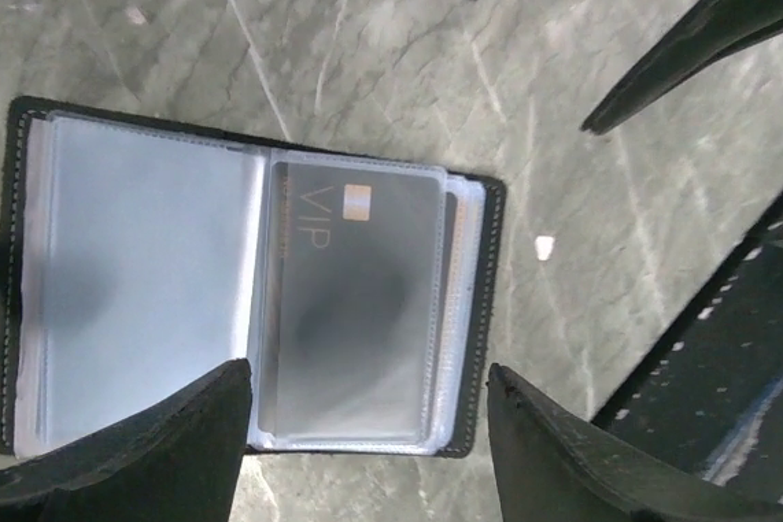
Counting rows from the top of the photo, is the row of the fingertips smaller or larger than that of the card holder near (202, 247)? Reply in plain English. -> The row number is larger for the fingertips.
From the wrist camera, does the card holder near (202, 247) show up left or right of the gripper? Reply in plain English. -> From what I can see, left.
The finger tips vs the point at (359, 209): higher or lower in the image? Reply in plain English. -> The finger tips are lower in the image.
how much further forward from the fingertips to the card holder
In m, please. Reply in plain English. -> I'd say 0.044m.
